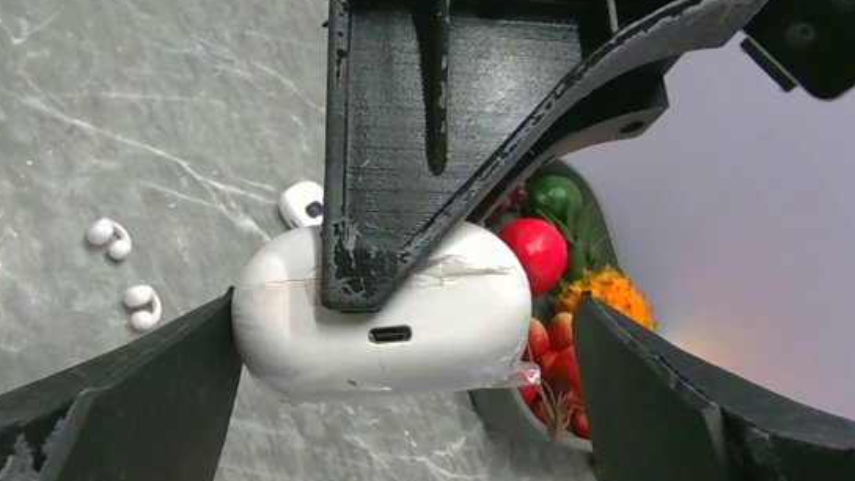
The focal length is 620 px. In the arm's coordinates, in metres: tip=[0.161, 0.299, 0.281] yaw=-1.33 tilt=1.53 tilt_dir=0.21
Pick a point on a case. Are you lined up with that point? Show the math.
Case: at (385, 312)
Where the gripper would land if lowered straight down: (405, 313)
Error right in the image ≈ -0.015 m
Error up in the image ≈ -0.010 m
Image right, in the arm's axes = (cos(yaw), sin(yaw)) = (cos(-1.33), sin(-1.33)) = (0.238, -0.971)
Image up, in the arm's axes = (-sin(yaw), cos(yaw)) = (0.971, 0.238)
Move = error right × image right + error up × image up = -0.015 × (0.238, -0.971) + (-0.010) × (0.971, 0.238) = (-0.013, 0.012) m
Target = tip + move = (0.161, 0.299) + (-0.013, 0.012) = (0.148, 0.311) m
Length of the move = √((-0.013)² + 0.012²) = 0.018 m
Lined up (within 0.02 m)? 0.018 < 0.02, so yes
